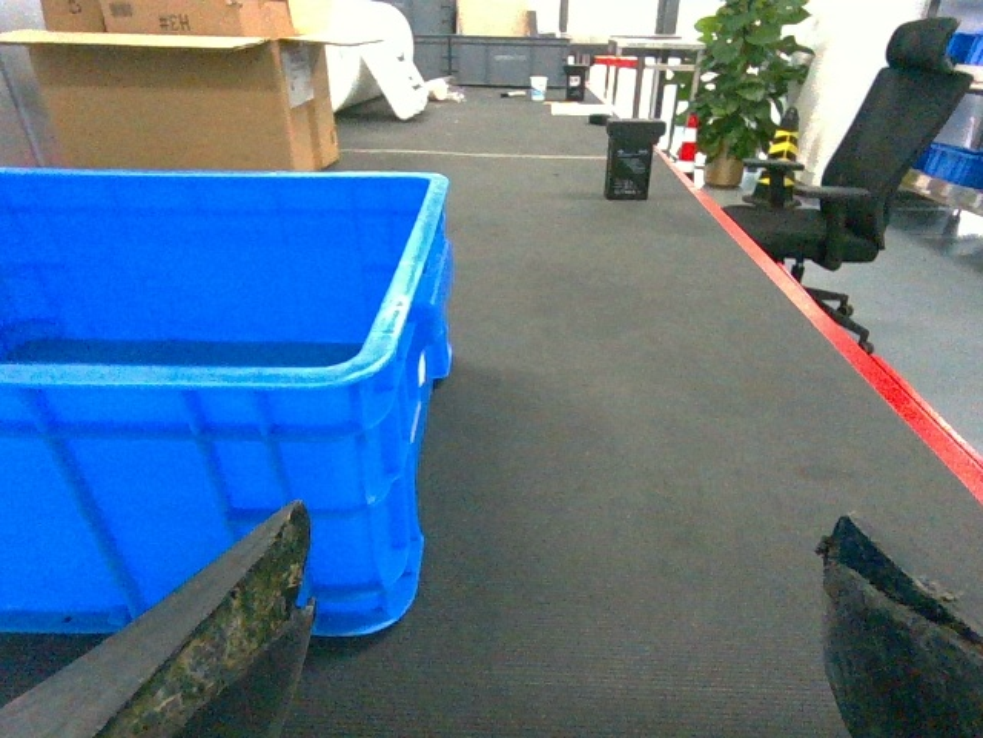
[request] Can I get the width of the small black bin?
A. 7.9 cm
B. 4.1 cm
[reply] A
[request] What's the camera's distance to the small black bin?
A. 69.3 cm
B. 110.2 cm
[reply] B
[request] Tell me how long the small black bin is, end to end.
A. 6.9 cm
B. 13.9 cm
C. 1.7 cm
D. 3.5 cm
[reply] B
